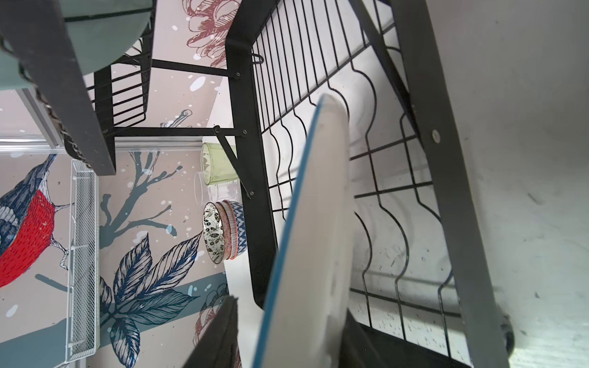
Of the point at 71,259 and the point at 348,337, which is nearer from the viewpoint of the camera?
the point at 348,337

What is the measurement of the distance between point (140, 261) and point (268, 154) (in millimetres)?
576

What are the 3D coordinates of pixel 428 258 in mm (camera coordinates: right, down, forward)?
(116, 60, 214)

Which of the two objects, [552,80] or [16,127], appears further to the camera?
[16,127]

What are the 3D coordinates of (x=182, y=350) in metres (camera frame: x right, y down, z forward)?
(-0.321, 0.439, 0.671)

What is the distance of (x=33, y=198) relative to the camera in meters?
0.613

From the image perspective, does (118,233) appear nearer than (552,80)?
No

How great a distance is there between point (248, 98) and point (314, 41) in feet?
0.516

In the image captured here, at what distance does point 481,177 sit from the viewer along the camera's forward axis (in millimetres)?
178

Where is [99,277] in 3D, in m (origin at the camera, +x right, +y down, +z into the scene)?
(-0.503, 0.224, 0.589)

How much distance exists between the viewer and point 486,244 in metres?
0.181

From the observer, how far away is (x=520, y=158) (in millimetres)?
160

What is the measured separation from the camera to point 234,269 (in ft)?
2.143

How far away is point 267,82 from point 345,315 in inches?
14.48

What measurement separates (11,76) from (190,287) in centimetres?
74.1

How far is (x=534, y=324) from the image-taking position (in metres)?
0.164

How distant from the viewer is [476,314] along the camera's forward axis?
0.141 meters

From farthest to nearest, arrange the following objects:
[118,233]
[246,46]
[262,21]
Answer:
[118,233], [246,46], [262,21]

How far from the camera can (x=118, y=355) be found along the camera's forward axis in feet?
1.971

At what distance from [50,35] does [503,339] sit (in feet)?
0.890

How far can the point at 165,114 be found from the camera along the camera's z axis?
2.402 feet

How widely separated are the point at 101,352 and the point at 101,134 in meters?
0.704

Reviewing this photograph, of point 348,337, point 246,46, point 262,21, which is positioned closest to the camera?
point 348,337
